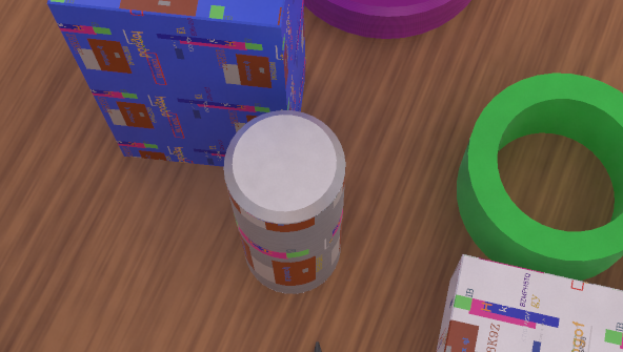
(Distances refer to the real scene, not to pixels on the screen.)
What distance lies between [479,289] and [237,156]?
146 millimetres

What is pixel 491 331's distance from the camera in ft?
1.577

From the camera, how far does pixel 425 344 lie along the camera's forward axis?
1.747ft

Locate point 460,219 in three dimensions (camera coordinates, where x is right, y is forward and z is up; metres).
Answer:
(0.085, 0.557, -0.025)

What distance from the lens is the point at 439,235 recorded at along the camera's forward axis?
0.554 meters

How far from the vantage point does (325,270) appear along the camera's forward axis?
1.707 feet

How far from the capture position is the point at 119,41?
1.429ft

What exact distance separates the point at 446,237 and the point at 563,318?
9.3 centimetres

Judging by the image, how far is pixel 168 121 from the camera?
51.5 centimetres

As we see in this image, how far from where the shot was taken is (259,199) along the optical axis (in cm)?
42.1

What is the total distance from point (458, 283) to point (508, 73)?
0.524ft

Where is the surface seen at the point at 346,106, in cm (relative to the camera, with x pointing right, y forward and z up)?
(2.1, 58.2, 4.1)

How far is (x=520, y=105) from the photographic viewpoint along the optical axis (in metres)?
0.529

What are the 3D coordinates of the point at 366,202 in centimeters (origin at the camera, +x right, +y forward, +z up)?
(3.2, 56.1, -1.5)

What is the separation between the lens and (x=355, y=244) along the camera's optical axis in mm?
553
